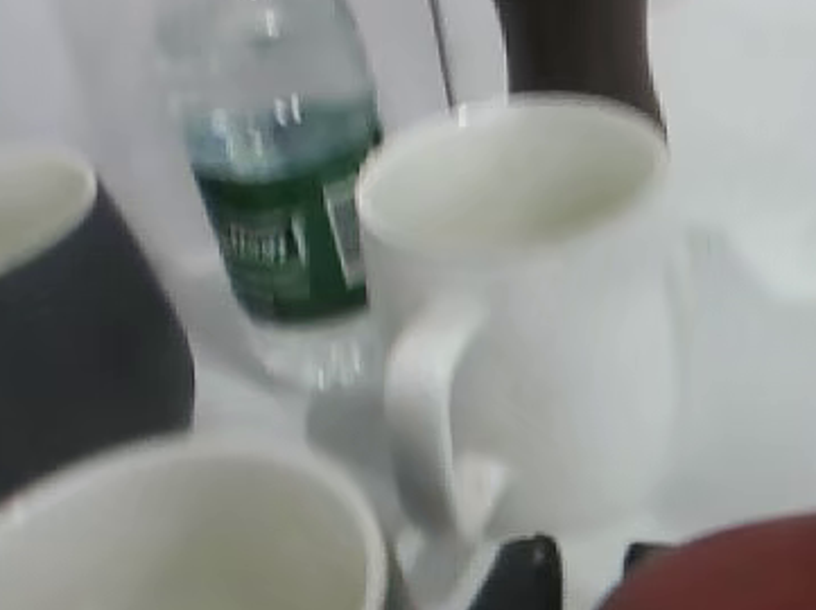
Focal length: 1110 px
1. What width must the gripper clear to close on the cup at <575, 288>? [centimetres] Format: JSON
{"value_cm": 7.5}
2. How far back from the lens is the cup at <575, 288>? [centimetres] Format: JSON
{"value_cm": 26.0}
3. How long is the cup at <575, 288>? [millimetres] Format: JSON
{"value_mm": 121}
